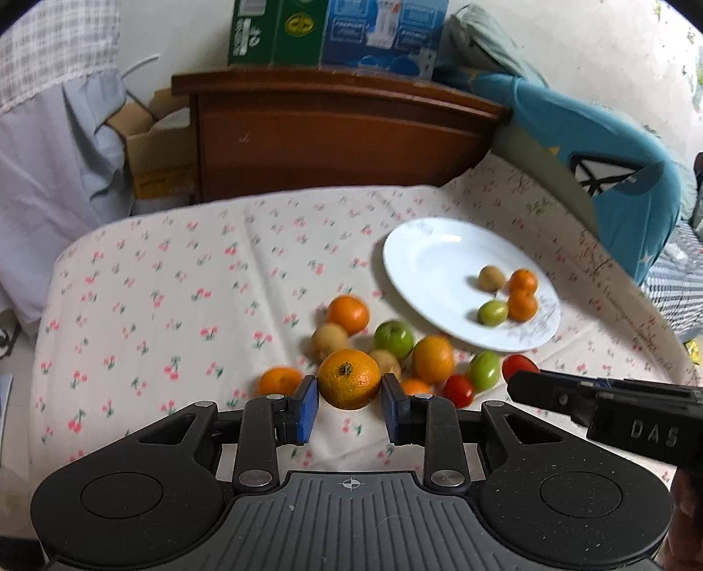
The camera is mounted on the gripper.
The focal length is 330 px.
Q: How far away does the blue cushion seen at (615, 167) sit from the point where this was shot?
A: I'd estimate 26.9 cm.
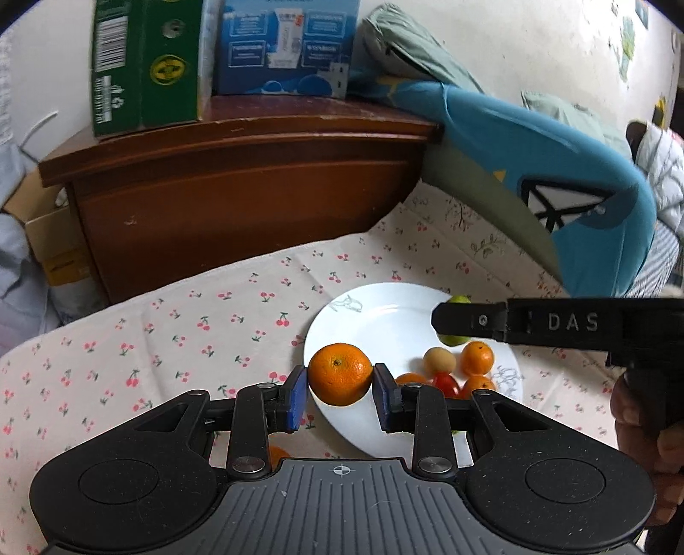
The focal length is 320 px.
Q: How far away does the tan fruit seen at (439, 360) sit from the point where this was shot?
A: I'd estimate 26.0 cm.
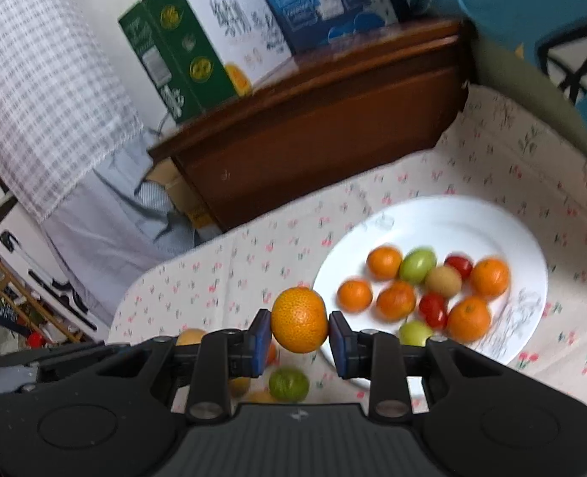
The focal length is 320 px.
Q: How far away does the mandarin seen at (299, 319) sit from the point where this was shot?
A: I'd estimate 13.5 cm.
